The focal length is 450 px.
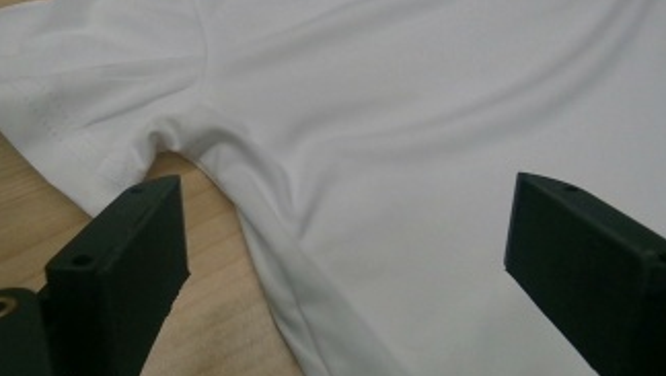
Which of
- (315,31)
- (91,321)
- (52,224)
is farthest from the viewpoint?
(315,31)

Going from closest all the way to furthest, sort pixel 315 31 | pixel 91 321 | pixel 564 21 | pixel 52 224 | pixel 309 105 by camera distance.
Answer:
pixel 91 321 < pixel 52 224 < pixel 309 105 < pixel 315 31 < pixel 564 21

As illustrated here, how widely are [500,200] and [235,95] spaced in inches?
4.43

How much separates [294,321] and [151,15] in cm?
15.3

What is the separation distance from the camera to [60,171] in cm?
15.2

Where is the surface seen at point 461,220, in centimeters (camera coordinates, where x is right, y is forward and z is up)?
(4.7, 16.8, -1.2)

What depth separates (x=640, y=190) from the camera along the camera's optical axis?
0.618 feet

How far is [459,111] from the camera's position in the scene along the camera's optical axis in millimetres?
194

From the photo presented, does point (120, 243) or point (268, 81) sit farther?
point (268, 81)

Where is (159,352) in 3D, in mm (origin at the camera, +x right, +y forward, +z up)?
(-51, 129, -48)

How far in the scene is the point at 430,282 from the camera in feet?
0.504

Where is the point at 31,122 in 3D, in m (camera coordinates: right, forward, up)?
(-0.115, 0.160, 0.025)

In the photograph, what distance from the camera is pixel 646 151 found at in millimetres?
200

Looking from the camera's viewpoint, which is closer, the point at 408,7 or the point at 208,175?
the point at 208,175

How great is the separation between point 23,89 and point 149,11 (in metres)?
0.066

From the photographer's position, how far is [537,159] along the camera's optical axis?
189mm

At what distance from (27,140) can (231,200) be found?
0.263ft

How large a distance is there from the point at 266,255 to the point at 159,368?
0.046 m

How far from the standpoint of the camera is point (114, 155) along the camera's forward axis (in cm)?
15.9

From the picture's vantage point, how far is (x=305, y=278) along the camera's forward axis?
0.146 meters

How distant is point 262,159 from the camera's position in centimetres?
16.7

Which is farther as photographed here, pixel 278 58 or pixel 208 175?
pixel 278 58
